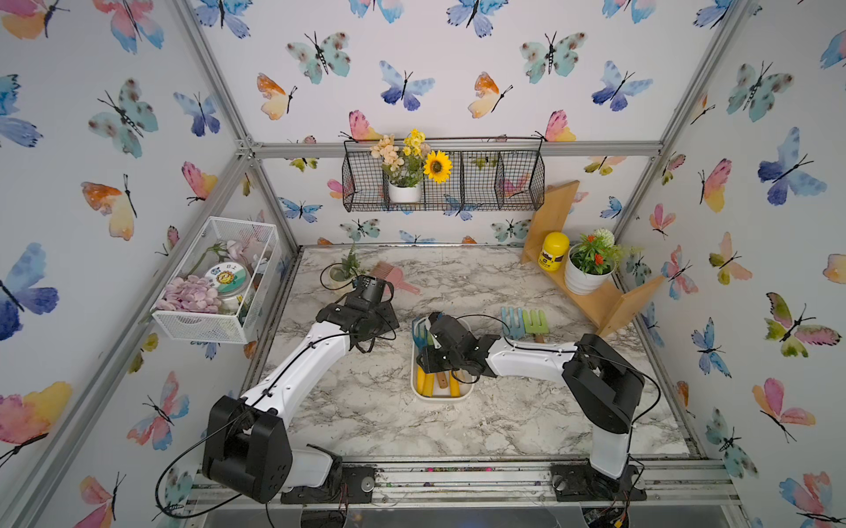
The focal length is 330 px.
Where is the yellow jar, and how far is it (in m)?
(556, 243), 0.995 m
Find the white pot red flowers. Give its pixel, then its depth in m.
(591, 260), 0.885 m
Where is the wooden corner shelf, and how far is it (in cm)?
(604, 310), 95.6 cm
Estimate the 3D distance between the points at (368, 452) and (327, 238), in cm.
76.8
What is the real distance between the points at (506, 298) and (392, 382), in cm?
45.2
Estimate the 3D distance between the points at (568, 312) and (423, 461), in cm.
61.5
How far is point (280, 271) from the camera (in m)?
1.196
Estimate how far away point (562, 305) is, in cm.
107.4
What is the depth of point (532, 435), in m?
0.829
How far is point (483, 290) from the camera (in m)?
1.114
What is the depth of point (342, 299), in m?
0.652
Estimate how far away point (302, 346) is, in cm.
52.1
